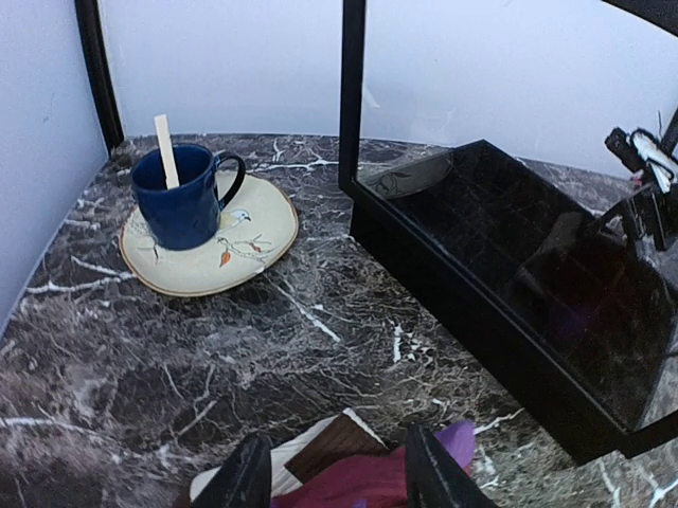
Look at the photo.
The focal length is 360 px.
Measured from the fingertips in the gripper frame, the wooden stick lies 186 mm left, 76 mm up and 317 mm forward.
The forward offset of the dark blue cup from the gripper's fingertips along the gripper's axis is 254 mm.
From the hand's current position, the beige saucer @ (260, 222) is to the left.
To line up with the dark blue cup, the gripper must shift left.
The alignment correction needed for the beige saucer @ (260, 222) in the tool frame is 82 mm left and 47 mm down.
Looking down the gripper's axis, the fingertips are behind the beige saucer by 325 mm.
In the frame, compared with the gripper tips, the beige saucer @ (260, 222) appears higher.
